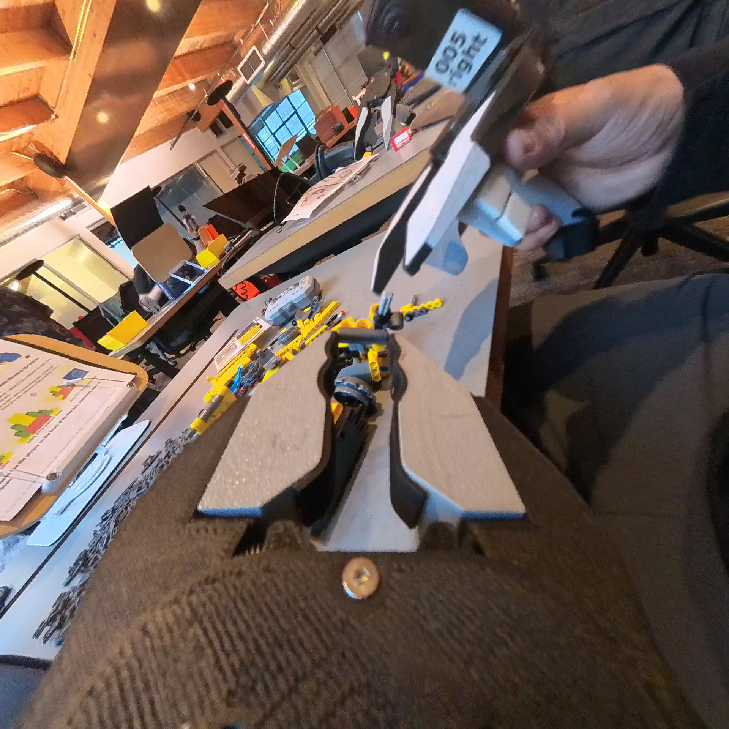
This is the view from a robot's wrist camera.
Q: Distance between point 24,56 and point 401,176 please
(in metres) Number only.
A: 5.77
Q: How far does point 24,56 lie from the point of view of this shot? (in metres) Number only.
A: 3.42
Q: What is the distance between the camera and point 25,62? (in metres) Number only.
A: 3.42
Q: How far off is point 401,176 from whoever took this picture? (in metres) Number only.
A: 0.49
Q: How long would a straight line from point 108,81 to point 66,18 be? (in metres) Number only.
A: 0.56
Q: Please compute the straight-line distance between point 250,268 and point 426,482. (in metres) Number only.
A: 0.80
Q: What's the z-distance of point 108,81 from the camera? (in metres) Number only.
A: 3.96
Q: Give me the range from the camera to point 66,18. (in metres) Number only.
A: 3.46
